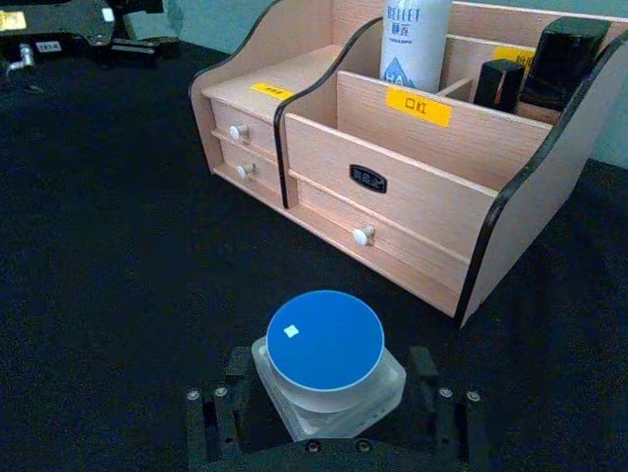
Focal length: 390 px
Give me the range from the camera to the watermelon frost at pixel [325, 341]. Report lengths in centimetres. approximately 18.0 centimetres
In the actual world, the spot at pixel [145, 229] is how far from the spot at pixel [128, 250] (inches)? approximately 1.0 inches
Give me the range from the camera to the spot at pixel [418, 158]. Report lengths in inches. approximately 11.2 inches
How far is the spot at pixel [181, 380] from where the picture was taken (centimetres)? approximately 22.4 centimetres
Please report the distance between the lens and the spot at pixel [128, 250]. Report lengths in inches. approximately 12.3 inches
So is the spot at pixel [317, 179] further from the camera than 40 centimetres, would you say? no
